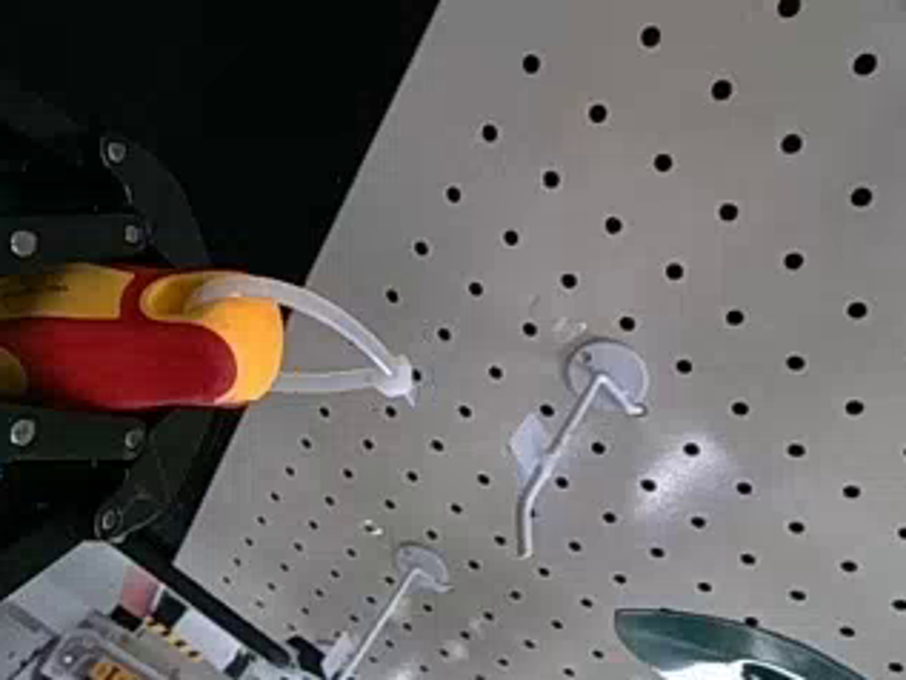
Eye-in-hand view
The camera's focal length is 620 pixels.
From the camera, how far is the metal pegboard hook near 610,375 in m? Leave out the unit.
0.260

